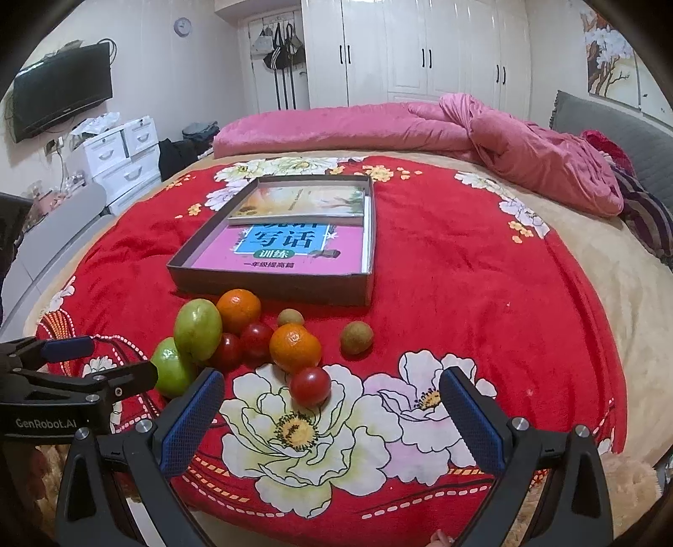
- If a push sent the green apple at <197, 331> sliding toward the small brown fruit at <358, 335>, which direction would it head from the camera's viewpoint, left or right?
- right
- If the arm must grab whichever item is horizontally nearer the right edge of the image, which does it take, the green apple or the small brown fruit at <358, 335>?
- the small brown fruit
